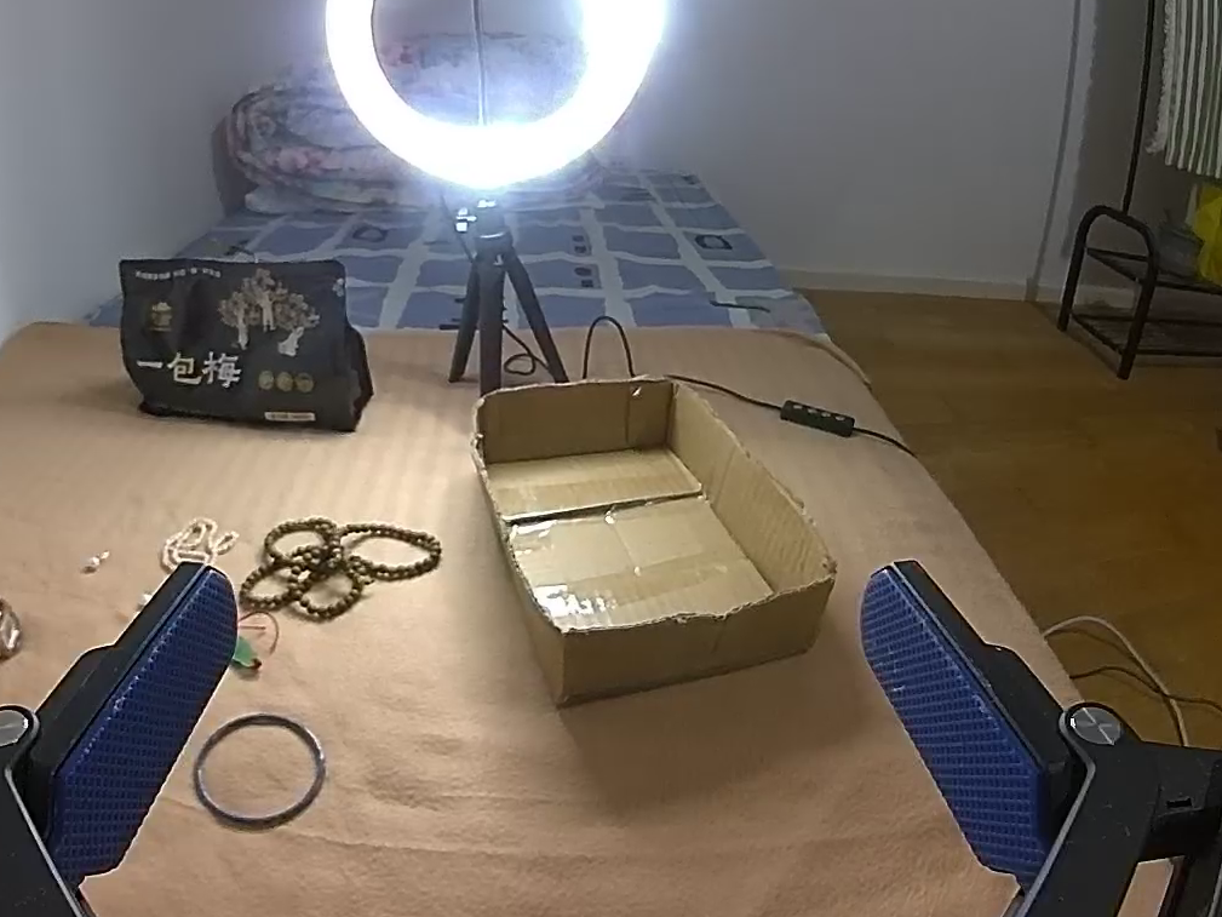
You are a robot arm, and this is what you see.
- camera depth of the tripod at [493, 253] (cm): 61.7
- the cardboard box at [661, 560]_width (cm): 18.2
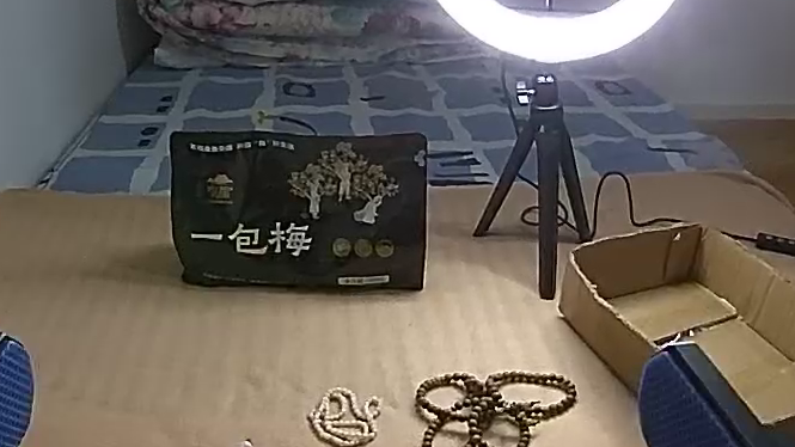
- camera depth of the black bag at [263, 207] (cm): 66.8
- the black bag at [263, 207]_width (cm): 13.9
